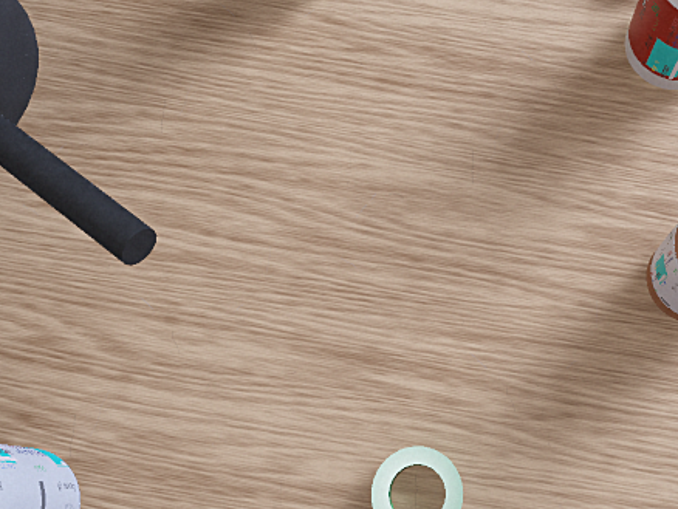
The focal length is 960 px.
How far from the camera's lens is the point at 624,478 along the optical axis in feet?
1.822

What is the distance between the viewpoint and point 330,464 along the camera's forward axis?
57.7cm

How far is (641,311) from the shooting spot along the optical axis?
0.577m

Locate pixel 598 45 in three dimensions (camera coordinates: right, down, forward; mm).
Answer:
(173, -139, 621)

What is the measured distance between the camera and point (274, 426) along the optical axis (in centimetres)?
58.6

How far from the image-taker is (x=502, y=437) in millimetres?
569

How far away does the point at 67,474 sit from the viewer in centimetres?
57.9

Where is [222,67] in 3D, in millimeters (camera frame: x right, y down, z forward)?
(-78, -125, 647)

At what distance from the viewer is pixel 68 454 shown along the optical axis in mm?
597

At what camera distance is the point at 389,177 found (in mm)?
616

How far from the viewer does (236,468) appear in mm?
583
